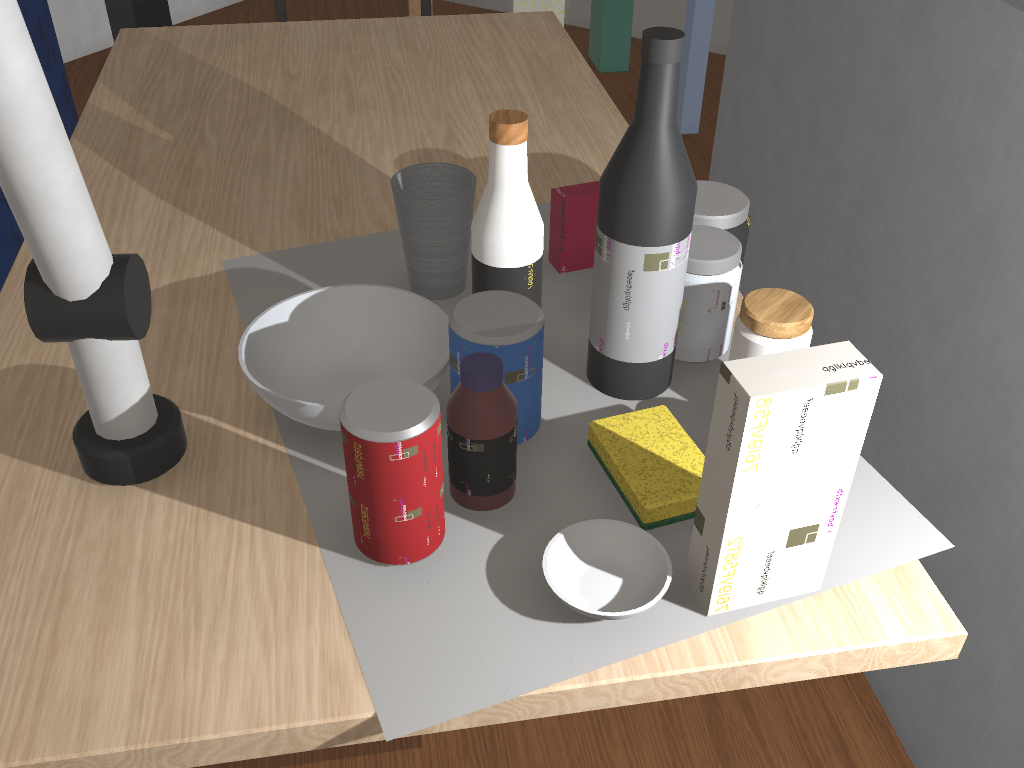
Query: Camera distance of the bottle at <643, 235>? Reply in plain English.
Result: Close to 0.757m.
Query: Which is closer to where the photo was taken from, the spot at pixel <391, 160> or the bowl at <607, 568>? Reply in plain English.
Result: I'd say the bowl at <607, 568>.
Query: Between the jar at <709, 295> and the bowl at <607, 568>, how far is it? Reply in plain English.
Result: My estimate is 0.276m.
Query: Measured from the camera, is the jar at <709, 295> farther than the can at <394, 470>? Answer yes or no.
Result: Yes.
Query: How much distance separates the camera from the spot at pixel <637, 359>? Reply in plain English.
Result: 0.827m, roughly.
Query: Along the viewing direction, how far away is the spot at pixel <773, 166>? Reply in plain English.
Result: It's roughly 1.695m from the lens.
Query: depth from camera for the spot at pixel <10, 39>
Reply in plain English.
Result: 0.539m or so.
